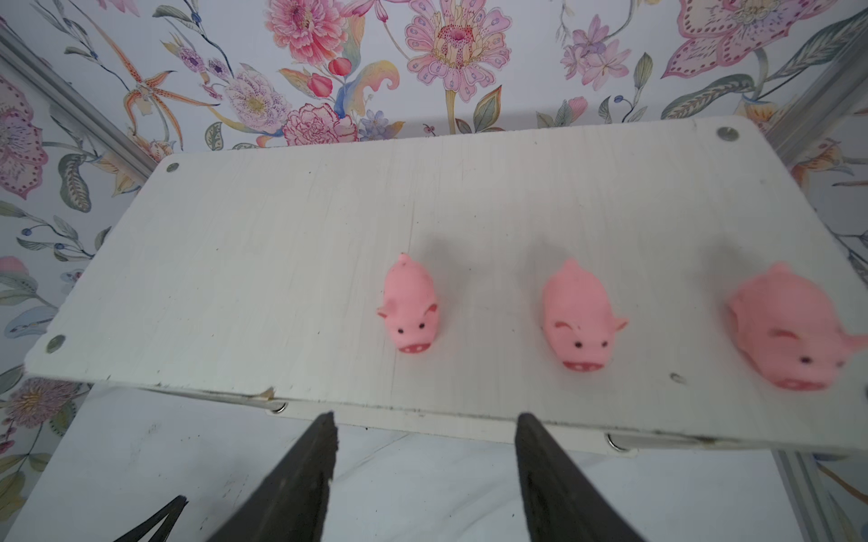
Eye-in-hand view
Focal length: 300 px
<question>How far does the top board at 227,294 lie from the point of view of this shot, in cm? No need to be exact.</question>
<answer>Looks like 21 cm.</answer>
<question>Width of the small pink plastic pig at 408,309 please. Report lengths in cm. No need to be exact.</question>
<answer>About 3 cm.</answer>
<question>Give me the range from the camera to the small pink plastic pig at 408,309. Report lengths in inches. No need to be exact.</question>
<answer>The small pink plastic pig at 408,309 sits about 6 in away.</answer>
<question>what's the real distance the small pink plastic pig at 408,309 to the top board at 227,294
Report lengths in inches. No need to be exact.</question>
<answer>About 5 in, straight-line.</answer>
